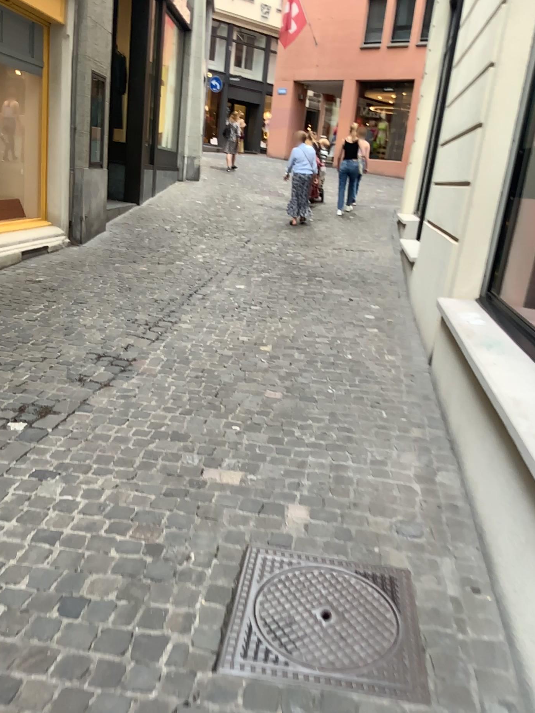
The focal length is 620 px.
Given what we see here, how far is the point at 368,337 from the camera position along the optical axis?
4.93 m

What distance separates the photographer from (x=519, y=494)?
2114 millimetres

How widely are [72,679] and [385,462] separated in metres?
1.78

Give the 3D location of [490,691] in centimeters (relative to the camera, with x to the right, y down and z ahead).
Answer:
(63, 94, 174)

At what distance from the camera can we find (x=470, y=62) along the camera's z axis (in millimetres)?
4334

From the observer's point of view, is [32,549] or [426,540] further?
[426,540]

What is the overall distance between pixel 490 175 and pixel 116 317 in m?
2.96

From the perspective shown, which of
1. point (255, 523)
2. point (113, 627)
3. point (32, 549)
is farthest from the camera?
point (255, 523)

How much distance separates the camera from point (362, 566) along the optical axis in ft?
7.30

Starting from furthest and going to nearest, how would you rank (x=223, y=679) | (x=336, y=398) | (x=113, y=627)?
(x=336, y=398)
(x=113, y=627)
(x=223, y=679)

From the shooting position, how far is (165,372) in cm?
390

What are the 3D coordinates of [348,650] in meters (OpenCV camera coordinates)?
(0.24, 0.87, 1.82)

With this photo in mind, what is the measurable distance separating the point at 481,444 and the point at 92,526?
1556 millimetres

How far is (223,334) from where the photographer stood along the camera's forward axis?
15.5 feet

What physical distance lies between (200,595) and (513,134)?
3.44 metres

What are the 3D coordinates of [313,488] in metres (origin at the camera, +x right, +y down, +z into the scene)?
(0.20, 0.58, 2.71)

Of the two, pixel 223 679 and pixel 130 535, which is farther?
pixel 130 535

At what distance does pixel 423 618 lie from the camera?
6.55ft

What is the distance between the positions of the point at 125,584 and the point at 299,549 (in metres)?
0.64

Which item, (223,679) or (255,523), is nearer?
(223,679)

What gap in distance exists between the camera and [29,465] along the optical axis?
271cm

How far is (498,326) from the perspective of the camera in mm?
3518

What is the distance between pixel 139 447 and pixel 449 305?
214 cm
